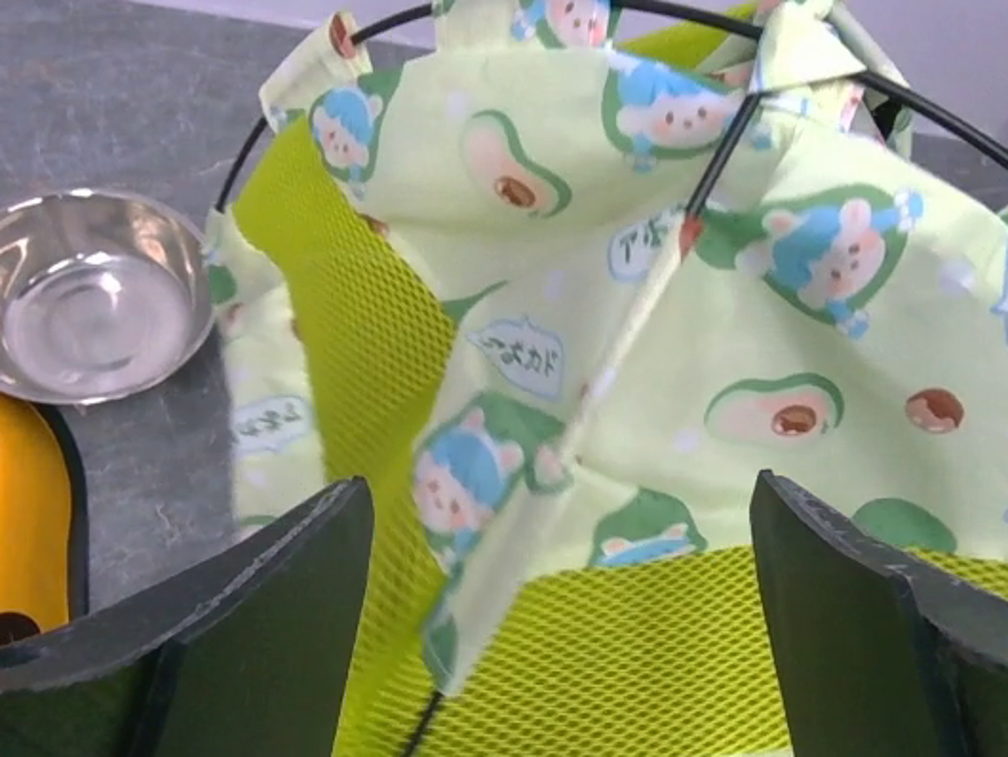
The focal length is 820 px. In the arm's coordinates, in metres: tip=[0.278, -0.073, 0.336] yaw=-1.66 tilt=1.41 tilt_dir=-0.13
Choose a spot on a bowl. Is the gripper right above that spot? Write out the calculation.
Bowl: at (69, 305)
Where the gripper would land: (479, 616)
Gap right in the image ≈ -0.214 m
Gap up in the image ≈ 0.224 m
Image right, in the arm's axes = (cos(yaw), sin(yaw)) = (cos(-1.66), sin(-1.66)) = (-0.089, -0.996)
Image up, in the arm's axes = (-sin(yaw), cos(yaw)) = (0.996, -0.089)
Move = gap right × image right + gap up × image up = -0.214 × (-0.089, -0.996) + 0.224 × (0.996, -0.089) = (0.242, 0.193) m
New position = tip + move = (0.278, -0.073) + (0.242, 0.193) = (0.520, 0.120) m
Distance to move = √(0.242² + 0.193²) = 0.310 m
Lined up (within 0.02 m)? 0.310 ≥ 0.02, so no
